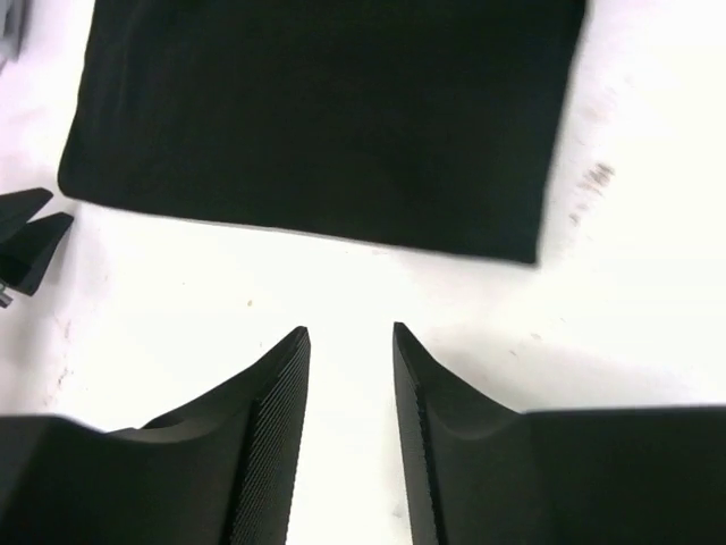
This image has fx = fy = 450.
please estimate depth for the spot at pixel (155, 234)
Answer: Roughly 13.2 inches.
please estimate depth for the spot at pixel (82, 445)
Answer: Roughly 1.5 inches.
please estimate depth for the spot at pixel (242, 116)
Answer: Roughly 10.9 inches.
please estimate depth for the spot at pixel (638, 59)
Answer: Roughly 6.5 inches.
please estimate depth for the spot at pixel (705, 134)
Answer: Roughly 6.0 inches.
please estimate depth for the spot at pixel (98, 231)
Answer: Roughly 15.3 inches.
